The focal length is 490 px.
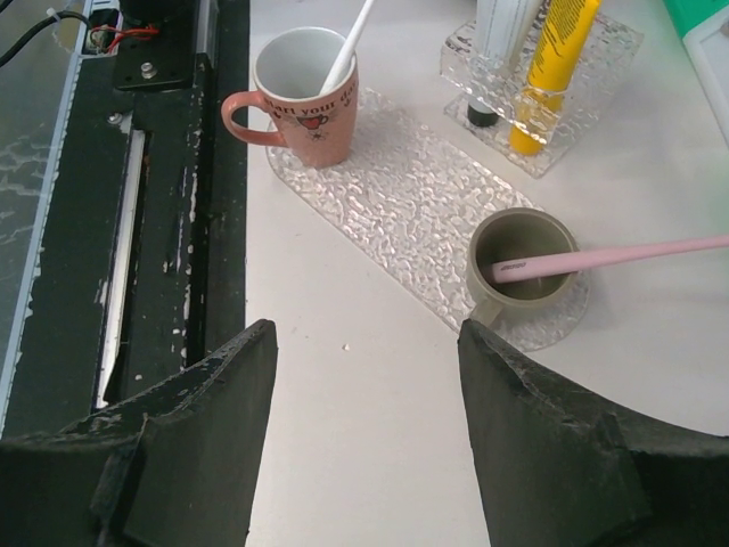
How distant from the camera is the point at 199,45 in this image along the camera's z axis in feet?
1.516

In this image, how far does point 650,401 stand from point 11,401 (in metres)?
0.423

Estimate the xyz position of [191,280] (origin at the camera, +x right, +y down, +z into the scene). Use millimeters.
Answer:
(-128, 5, 365)

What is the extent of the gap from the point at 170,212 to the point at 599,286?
1.078 ft

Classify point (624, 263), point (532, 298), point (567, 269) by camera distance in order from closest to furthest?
point (567, 269), point (532, 298), point (624, 263)

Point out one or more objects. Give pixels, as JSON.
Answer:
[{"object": "clear tray", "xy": [399, 205]}]

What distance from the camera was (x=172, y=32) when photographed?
1.513 ft

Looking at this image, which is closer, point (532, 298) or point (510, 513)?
point (510, 513)

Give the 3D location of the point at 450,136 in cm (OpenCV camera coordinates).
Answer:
(7.1, -11.4, 40.5)

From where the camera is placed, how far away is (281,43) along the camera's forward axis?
33.6cm

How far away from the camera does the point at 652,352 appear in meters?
0.325

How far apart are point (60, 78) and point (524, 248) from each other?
43.9 cm

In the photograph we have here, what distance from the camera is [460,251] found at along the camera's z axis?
36.2 centimetres

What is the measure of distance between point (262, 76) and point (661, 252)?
266 millimetres

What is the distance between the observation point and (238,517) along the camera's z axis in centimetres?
10.5

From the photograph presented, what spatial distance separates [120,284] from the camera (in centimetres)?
36.4

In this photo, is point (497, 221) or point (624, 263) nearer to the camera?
point (497, 221)

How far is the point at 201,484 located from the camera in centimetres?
8.2
